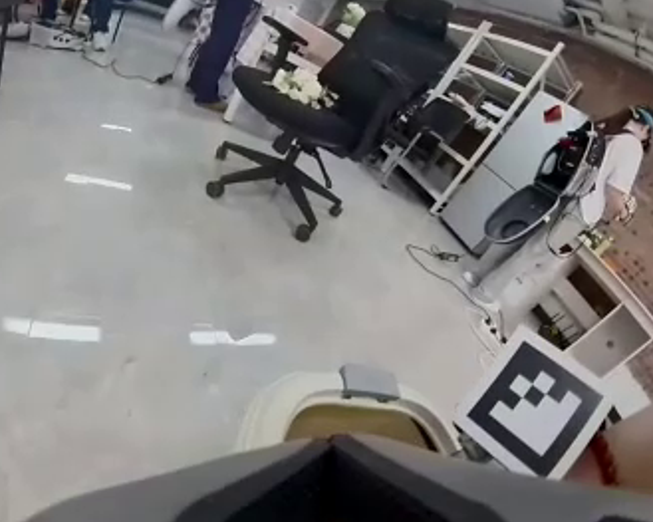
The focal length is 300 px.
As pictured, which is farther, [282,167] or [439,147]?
[439,147]

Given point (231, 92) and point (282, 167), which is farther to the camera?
point (231, 92)

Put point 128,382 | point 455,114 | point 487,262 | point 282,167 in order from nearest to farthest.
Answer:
point 128,382 → point 282,167 → point 487,262 → point 455,114

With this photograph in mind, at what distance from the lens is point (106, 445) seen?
371mm

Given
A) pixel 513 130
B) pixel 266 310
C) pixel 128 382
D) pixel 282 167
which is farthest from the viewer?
pixel 513 130

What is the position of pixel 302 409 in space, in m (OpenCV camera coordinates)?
(-0.019, 0.119, 0.220)

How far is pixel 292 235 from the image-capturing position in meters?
1.171

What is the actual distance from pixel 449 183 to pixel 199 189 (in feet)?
8.359

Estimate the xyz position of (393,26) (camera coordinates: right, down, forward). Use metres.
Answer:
(0.296, -1.055, 1.149)

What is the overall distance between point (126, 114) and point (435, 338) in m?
1.787

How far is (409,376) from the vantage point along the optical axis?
898 mm

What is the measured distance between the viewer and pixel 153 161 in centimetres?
106.5

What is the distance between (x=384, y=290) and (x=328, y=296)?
1.056 ft

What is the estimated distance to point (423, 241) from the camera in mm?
1994

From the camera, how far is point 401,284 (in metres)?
1.340

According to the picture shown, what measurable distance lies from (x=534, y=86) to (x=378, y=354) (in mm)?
2716

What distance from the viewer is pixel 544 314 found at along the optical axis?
2170mm

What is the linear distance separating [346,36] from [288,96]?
1092 millimetres

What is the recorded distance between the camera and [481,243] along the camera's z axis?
93.36 inches

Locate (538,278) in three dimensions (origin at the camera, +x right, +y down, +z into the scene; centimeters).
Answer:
(171.8, 11.9, 212.0)

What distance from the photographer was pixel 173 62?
237.6 centimetres

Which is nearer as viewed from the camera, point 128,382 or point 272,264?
point 128,382

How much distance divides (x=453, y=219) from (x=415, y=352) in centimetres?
194.7
